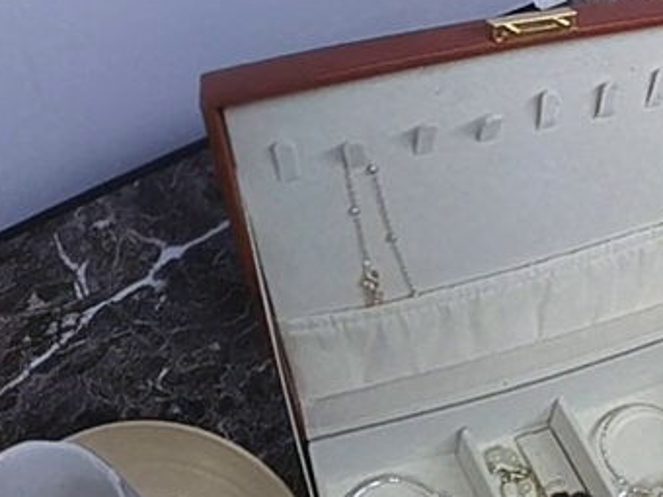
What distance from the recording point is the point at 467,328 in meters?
0.304

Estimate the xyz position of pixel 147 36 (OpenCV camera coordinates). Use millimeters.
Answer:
(-137, -154, 465)

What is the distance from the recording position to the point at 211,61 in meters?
0.508

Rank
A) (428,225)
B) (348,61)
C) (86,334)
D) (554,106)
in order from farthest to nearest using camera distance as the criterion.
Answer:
(86,334) → (428,225) → (554,106) → (348,61)

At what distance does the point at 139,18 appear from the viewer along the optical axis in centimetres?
45.2

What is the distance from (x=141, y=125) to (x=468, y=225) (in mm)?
332

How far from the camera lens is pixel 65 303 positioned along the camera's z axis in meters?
0.441

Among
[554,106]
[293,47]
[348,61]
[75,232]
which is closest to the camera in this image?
[348,61]

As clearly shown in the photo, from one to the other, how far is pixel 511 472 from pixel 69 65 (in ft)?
1.299

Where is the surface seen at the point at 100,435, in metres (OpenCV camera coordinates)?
(-0.128, 0.105, 0.349)

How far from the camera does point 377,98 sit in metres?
0.234

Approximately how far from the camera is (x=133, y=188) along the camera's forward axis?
504 mm

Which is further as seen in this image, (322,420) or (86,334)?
(86,334)

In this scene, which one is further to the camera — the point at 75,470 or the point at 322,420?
the point at 322,420

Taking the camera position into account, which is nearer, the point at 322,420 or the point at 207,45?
the point at 322,420

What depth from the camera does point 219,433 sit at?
37.3 cm

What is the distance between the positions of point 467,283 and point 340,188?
0.077 meters

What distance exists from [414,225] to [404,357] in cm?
7.2

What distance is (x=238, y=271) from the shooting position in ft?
1.459

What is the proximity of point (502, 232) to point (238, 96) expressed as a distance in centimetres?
12.9

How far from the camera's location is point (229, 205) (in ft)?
0.785

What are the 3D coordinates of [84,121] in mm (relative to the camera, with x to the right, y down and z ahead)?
(-191, -94, 487)

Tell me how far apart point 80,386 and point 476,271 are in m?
0.259
